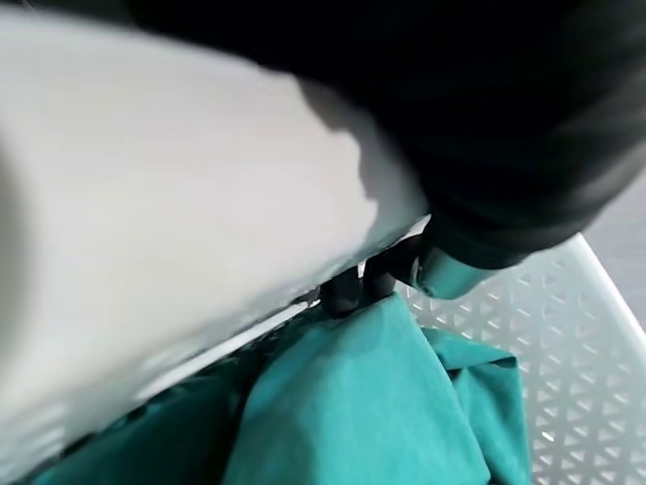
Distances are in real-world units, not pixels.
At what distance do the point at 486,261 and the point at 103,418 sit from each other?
4.64 inches

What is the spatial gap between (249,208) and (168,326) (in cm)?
3.0

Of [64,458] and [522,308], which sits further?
[522,308]

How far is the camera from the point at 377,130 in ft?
0.26

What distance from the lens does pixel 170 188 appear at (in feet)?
0.20

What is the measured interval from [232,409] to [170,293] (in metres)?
0.06

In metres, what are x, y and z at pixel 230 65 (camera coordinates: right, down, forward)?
(-0.023, -0.045, 0.073)

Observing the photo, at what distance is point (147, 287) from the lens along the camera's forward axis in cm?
6.1

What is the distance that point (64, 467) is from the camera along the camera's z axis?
9.3 centimetres

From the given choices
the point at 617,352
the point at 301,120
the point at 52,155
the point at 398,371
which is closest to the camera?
the point at 52,155

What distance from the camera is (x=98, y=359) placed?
0.201 ft

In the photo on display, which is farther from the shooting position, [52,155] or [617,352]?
[617,352]

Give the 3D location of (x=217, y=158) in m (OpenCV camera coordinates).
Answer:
(-0.025, -0.022, 0.069)

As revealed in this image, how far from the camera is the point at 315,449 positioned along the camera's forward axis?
8.0 cm

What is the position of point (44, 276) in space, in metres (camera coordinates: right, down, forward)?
(-0.053, 0.003, 0.058)

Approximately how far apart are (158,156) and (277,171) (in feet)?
0.08

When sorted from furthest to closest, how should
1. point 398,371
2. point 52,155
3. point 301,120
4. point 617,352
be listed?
point 617,352, point 398,371, point 301,120, point 52,155

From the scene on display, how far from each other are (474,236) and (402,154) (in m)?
0.03

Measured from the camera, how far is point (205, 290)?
6.9cm

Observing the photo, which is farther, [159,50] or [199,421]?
[199,421]

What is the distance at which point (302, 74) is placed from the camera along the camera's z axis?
0.249ft

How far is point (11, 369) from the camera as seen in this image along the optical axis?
5.7 centimetres

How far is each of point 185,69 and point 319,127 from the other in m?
0.03
